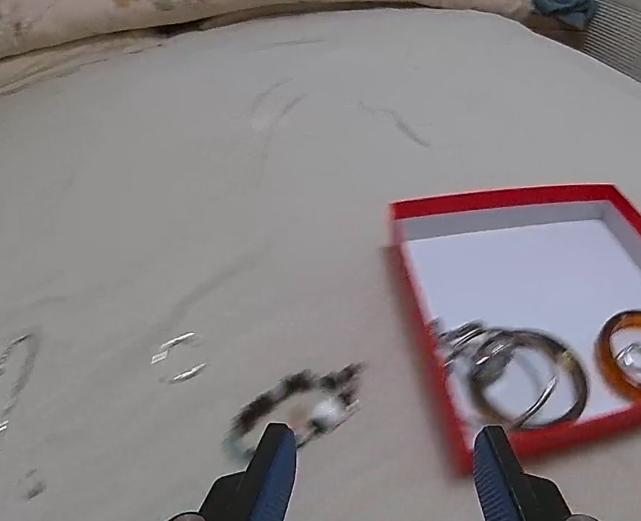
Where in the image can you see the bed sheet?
(145, 192)

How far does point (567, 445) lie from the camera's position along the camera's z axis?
0.722ft

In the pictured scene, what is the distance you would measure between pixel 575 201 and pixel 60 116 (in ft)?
2.818

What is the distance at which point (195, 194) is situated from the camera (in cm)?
46.8

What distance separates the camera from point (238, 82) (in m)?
0.731

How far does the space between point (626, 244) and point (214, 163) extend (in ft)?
1.394

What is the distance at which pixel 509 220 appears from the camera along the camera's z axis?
0.366 metres

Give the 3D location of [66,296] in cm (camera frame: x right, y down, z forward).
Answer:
(-22.6, 2.6, 37.2)

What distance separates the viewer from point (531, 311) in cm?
30.2

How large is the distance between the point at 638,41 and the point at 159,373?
170.1 centimetres

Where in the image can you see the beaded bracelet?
[298, 399]

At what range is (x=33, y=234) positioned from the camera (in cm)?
46.1

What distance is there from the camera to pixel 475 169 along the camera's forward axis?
1.506 feet

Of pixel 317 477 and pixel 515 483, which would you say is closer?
pixel 515 483

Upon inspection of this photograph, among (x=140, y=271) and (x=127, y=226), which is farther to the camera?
(x=127, y=226)

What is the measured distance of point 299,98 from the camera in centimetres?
64.5

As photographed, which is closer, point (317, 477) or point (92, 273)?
point (317, 477)

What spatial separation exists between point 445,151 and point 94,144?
489mm

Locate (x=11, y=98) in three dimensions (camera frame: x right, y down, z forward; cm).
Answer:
(-84.9, -45.7, 102.4)
